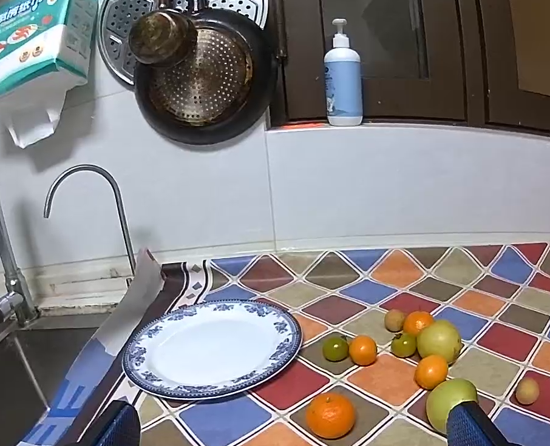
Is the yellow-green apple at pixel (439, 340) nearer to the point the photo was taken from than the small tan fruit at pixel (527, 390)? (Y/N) N
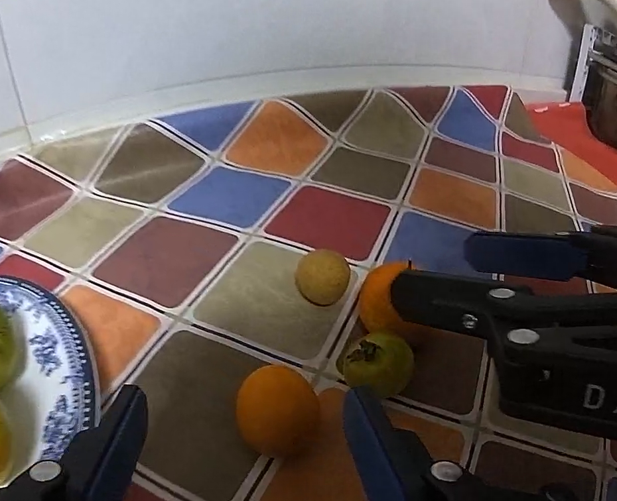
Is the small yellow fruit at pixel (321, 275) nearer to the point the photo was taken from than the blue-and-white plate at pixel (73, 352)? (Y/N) N
